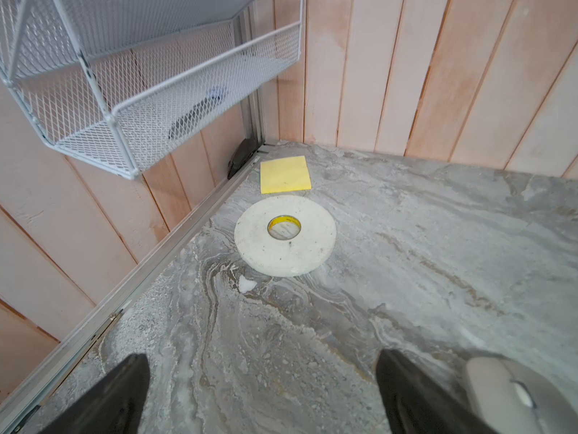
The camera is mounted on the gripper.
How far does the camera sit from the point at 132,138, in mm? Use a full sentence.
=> The distance between the lens and the point at 132,138 is 157 mm.
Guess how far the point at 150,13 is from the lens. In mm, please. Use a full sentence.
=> The point at 150,13 sits 239 mm from the camera.
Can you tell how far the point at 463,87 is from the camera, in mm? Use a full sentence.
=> In camera coordinates, the point at 463,87 has a depth of 369 mm.
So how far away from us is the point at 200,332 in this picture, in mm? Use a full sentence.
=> From where the picture was taken, the point at 200,332 is about 218 mm away.
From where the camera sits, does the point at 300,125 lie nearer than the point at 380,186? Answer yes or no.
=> No
